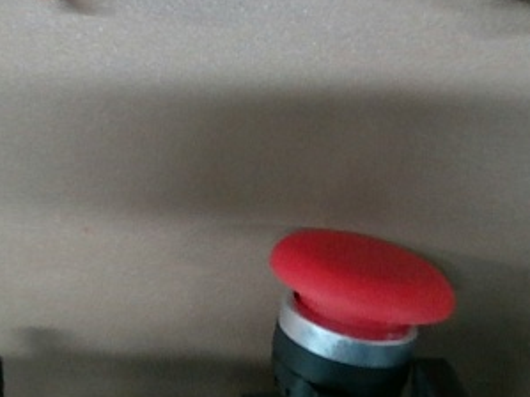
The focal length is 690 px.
> Report the longest visible dimension of the red-capped button.
3.8 centimetres
